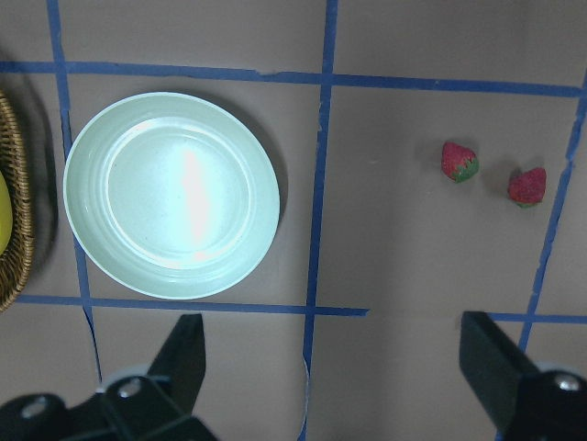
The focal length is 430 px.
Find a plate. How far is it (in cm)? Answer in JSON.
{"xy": [171, 192], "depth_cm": 41.3}
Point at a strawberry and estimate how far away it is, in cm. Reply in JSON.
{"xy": [459, 160], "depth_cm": 38.4}
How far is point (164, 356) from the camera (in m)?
0.115
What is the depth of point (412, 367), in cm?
48.6
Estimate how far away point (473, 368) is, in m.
0.134
